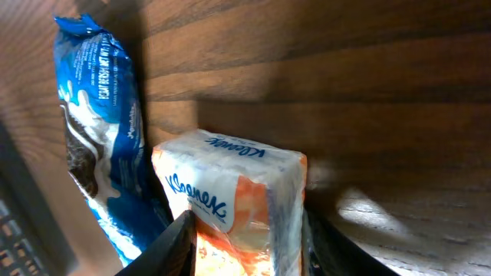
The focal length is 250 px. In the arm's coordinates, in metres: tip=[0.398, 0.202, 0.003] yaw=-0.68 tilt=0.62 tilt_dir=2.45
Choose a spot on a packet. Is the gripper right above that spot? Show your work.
Packet: at (100, 103)
Where the gripper would land: (242, 228)
Gap right in the image ≈ -0.065 m
Gap up in the image ≈ 0.041 m
Image right, in the arm's axes = (cos(yaw), sin(yaw)) = (cos(-0.68), sin(-0.68)) = (0.778, -0.629)
Image up, in the arm's axes = (-sin(yaw), cos(yaw)) = (0.629, 0.778)
Move = gap right · image right + gap up · image up = -0.065 · (0.778, -0.629) + 0.041 · (0.629, 0.778) = (-0.025, 0.073) m
New position = tip + move = (0.398, 0.202) + (-0.025, 0.073) = (0.373, 0.275) m
Distance to move = √((-0.025)² + 0.073²) = 0.077 m
Lined up (within 0.02 m)? 0.077 ≥ 0.02, so no
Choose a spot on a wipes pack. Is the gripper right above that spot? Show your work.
Wipes pack: at (232, 179)
Where the gripper would land: (242, 228)
Gap right in the image ≈ 0.003 m
Gap up in the image ≈ 0.030 m
Image right, in the arm's axes = (cos(yaw), sin(yaw)) = (cos(-0.68), sin(-0.68)) = (0.778, -0.629)
Image up, in the arm's axes = (-sin(yaw), cos(yaw)) = (0.629, 0.778)
Move = gap right · image right + gap up · image up = 0.003 · (0.778, -0.629) + 0.030 · (0.629, 0.778) = (0.021, 0.021) m
New position = tip + move = (0.398, 0.202) + (0.021, 0.021) = (0.419, 0.223) m
Distance to move = √(0.021² + 0.021²) = 0.030 m
Lined up (within 0.02 m)? 0.030 ≥ 0.02, so no
